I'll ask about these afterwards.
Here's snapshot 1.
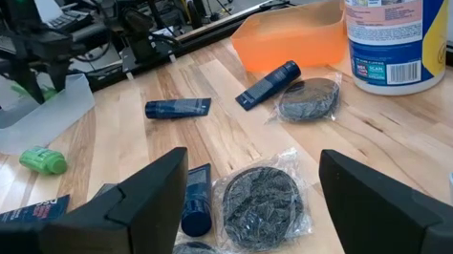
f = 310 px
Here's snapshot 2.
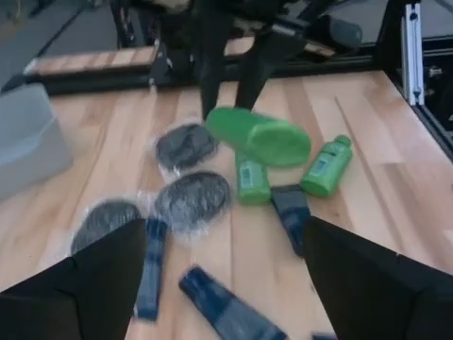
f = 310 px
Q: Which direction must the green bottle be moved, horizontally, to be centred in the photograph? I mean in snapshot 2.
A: left
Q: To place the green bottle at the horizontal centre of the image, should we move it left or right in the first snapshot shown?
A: right
